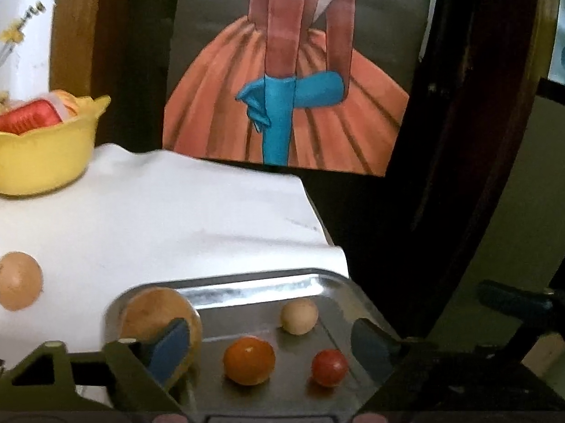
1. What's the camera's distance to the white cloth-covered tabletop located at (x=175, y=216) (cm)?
The white cloth-covered tabletop located at (x=175, y=216) sits about 38 cm away.
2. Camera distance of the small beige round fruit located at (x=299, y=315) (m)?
Approximately 0.24 m.
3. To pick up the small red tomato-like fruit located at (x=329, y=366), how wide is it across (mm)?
I'd put it at 24 mm.
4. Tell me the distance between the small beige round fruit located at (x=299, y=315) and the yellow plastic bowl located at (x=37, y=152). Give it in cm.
Roughly 33 cm.
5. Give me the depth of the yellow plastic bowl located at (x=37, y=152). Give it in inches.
That's 12 in.
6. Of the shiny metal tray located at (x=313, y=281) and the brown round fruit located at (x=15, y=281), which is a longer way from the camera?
It would be the shiny metal tray.
